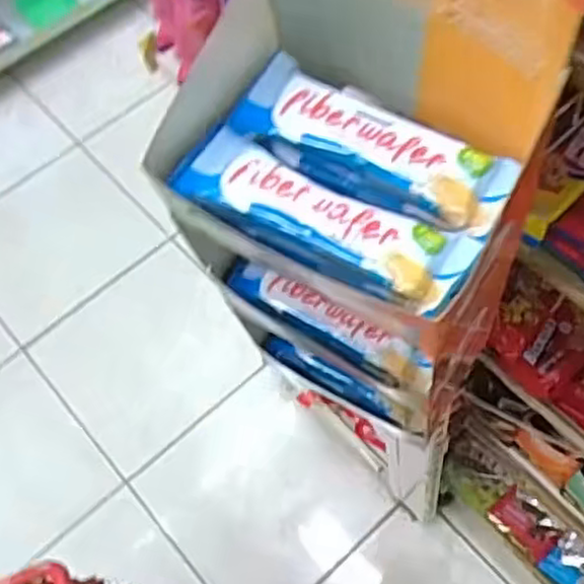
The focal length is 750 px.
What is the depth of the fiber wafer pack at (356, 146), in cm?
35.3
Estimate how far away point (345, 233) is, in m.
0.326
